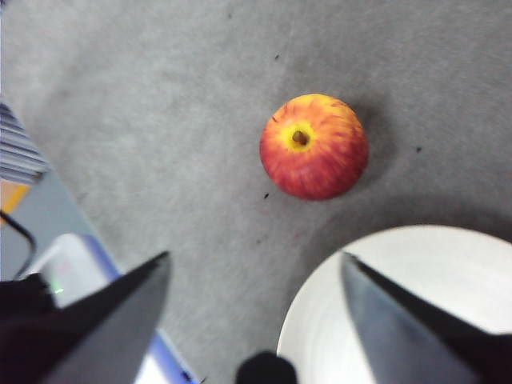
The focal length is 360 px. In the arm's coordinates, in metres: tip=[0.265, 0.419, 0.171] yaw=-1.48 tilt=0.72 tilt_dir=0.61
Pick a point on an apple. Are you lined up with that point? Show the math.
Apple: pixel (314, 147)
Spot straight below the gripper: (334, 270)
Error right in the image ≈ 0.000 m
Error up in the image ≈ 0.072 m
Image right, in the arm's axes = (cos(yaw), sin(yaw)) = (cos(-1.48), sin(-1.48)) = (0.091, -0.996)
Image up, in the arm's axes = (-sin(yaw), cos(yaw)) = (0.996, 0.091)
Move = error right × image right + error up × image up = 0.000 × (0.091, -0.996) + 0.072 × (0.996, 0.091) = (0.072, 0.007) m
Goal = tip + move = (0.265, 0.419) + (0.072, 0.007) = (0.337, 0.426) m
Distance to move = √(0.072² + 0.007²) = 0.072 m
Lined up (within 0.02 m)? 0.072 ≥ 0.02, so no
